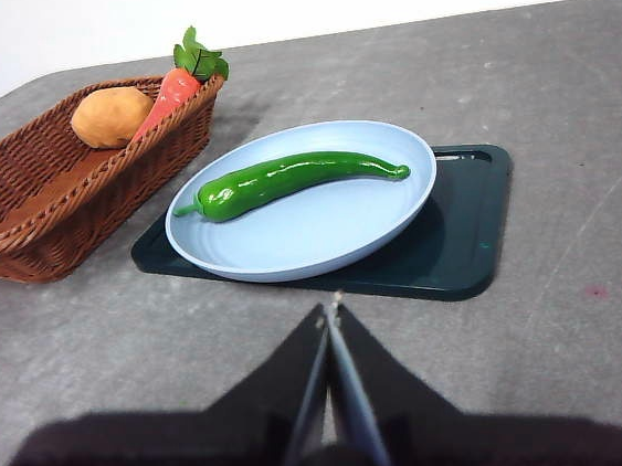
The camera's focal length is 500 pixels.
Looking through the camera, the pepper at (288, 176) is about 38 centimetres away.
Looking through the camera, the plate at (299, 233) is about 35 centimetres away.
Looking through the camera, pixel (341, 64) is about 63 centimetres away.
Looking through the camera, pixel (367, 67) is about 60 centimetres away.
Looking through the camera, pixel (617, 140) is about 36 centimetres away.
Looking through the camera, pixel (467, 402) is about 23 centimetres away.
